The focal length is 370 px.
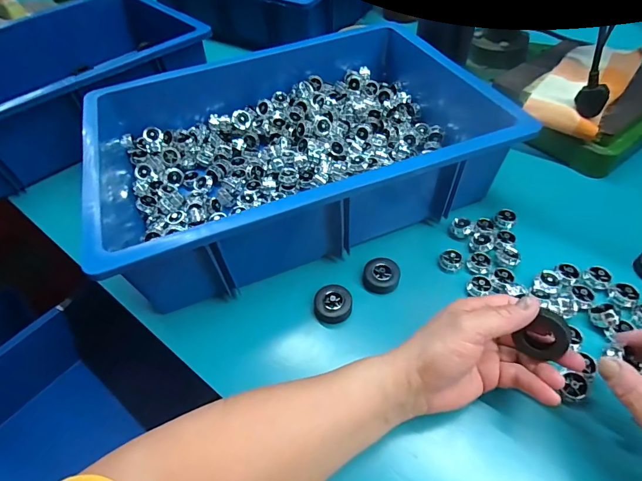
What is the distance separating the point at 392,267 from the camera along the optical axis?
38.9 centimetres

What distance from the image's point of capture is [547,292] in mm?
359

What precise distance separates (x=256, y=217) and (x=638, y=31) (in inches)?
34.62

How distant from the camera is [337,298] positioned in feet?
1.21

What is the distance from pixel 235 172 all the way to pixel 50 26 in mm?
794

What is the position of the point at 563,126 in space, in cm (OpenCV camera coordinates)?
(31.6, -14.8, 48.2)

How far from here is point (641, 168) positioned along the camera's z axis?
50.8cm

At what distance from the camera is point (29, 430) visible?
0.61 m

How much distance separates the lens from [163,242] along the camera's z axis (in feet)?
0.98

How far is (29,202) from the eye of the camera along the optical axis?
19.19 inches

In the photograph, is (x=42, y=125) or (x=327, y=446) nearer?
(x=327, y=446)

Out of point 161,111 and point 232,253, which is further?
point 161,111

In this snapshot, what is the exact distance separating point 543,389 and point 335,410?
0.15 metres

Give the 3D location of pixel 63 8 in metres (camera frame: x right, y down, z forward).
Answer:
(-0.626, -0.563, 0.897)

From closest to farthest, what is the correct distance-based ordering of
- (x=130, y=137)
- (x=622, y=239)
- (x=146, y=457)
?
(x=146, y=457) → (x=622, y=239) → (x=130, y=137)

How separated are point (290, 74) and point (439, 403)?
0.50 m

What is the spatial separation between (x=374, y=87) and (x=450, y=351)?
1.433ft

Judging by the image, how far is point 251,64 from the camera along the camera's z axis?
0.54 metres

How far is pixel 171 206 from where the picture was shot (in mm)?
452

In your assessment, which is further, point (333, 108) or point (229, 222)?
point (333, 108)

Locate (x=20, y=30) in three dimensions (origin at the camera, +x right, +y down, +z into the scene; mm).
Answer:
(-666, -464, 819)

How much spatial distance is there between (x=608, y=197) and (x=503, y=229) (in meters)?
0.19

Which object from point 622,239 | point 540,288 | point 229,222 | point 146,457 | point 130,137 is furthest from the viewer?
point 130,137
